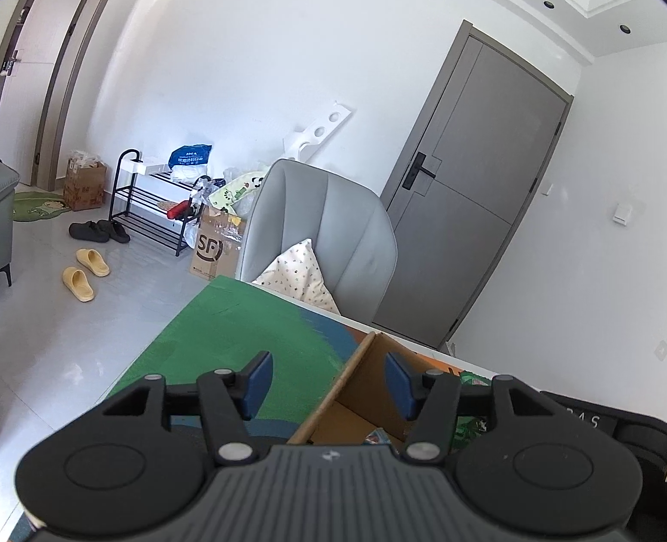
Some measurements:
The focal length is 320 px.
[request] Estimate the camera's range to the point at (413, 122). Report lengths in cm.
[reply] 163.8 centimeters.
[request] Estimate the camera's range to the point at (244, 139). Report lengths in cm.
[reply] 174.0 centimeters.
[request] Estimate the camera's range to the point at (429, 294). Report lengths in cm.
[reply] 200.7 centimeters.
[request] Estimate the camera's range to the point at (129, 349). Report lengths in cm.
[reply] 107.8 centimeters.
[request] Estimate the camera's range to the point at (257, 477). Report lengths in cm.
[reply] 4.9 centimeters.
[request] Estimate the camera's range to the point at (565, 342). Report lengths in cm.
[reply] 106.1 centimeters.
